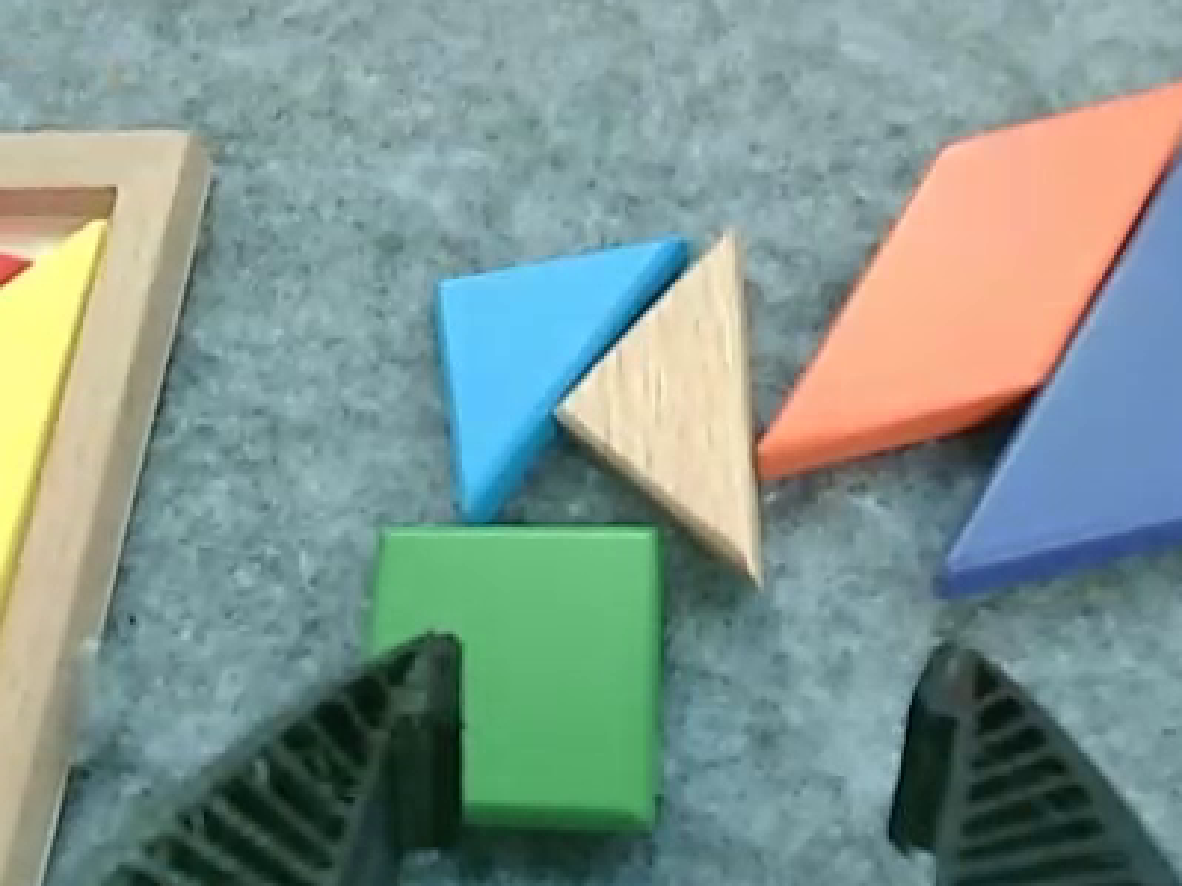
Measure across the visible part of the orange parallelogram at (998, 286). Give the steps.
Actual size ≈ 2.4 cm
Edges: (897, 224), (1071, 331)
Apparent size = √((1071 − 897)² + (331 − 224)²) = 204 px
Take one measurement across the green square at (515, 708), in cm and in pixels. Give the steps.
Actual size ≈ 3.4 cm
Edges: (515, 528), (515, 825)
Apparent size = 825 − 528 = 297 px
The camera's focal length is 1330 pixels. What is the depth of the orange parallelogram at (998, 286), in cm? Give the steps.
Depth = focal length × actual size / apparent size = 1330 × 2.4 / 204 = 15.6 cm
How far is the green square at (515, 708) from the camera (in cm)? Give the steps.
Depth = focal length × actual size / apparent size = 1330 × 3.4 / 297 = 15.2 cm
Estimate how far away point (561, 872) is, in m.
0.15
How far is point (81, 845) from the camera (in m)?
0.17
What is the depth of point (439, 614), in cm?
15.9
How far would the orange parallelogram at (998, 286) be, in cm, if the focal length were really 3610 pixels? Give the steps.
Depth = focal length × actual size / apparent size = 3610 × 2.4 / 204 = 42.5 cm
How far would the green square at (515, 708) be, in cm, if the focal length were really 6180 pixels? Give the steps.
Depth = focal length × actual size / apparent size = 6180 × 3.4 / 297 = 70.7 cm
